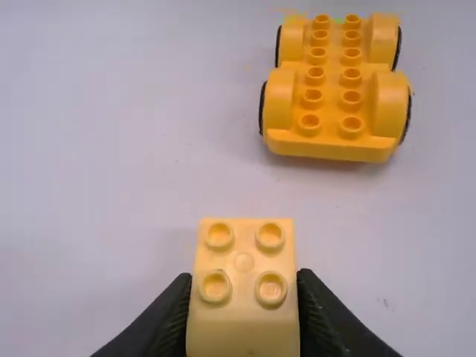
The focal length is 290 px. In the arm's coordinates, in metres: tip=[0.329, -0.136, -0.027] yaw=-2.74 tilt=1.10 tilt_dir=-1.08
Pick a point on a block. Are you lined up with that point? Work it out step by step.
Block: at (245, 260)
Where the gripper would land if lowered vertically: (245, 286)
Gap right in the image: about 0.001 m
Gap up in the image: about 0.005 m
Image right, in the arm's axes = (cos(yaw), sin(yaw)) = (cos(-2.74), sin(-2.74)) = (-0.920, -0.391)
Image up, in the arm's axes = (-sin(yaw), cos(yaw)) = (0.391, -0.920)
Move = gap right * image right + gap up * image up = 0.001 * (-0.920, -0.391) + 0.005 * (0.391, -0.920) = (0.001, -0.005) m
Target = tip + move = (0.329, -0.136) + (0.001, -0.005) = (0.330, -0.141) m
Length of the move = sqrt(0.001^2 + (-0.005)^2) = 0.005 m
Lined up (within 0.02 m)? 0.005 < 0.02, so yes
